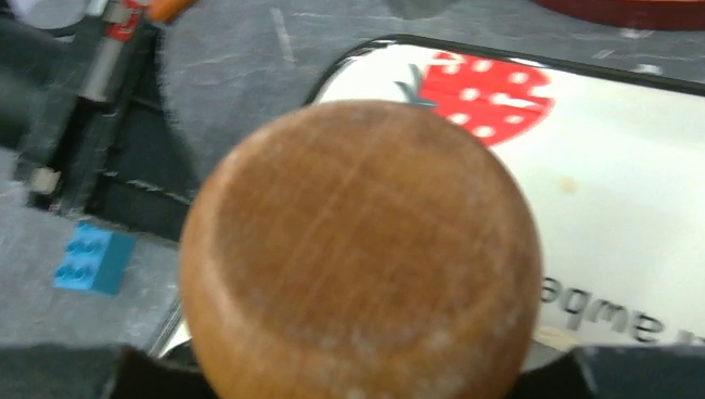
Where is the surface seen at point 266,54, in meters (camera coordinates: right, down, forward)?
(-0.061, -0.103, 0.336)

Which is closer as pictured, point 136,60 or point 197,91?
point 136,60

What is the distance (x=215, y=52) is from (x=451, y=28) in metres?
0.182

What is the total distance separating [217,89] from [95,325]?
174 millimetres

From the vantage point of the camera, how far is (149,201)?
0.226 metres

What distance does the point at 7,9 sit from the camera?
0.688 ft

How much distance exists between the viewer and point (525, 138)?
22.6 cm

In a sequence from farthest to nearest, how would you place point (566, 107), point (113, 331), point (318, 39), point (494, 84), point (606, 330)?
point (318, 39) > point (113, 331) > point (494, 84) > point (566, 107) > point (606, 330)

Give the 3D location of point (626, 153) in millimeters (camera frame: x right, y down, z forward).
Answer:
(123, -21, 204)

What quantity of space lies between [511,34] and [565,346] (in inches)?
6.82

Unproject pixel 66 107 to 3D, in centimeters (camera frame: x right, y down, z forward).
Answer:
(-11.5, -3.7, 19.3)

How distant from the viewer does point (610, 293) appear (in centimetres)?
18.2

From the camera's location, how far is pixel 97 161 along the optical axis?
204mm

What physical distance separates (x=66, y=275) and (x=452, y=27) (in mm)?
275

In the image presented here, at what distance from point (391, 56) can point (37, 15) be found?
1.472 ft

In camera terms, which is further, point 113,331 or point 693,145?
point 113,331

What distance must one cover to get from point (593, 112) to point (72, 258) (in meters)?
0.304

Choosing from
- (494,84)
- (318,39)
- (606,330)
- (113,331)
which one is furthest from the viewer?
(318,39)

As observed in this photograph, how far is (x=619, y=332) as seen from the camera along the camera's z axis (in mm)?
174

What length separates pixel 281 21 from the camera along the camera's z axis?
1.140ft

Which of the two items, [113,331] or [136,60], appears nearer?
[136,60]

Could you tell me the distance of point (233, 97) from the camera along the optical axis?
1.077ft

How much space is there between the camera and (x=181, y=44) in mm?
382
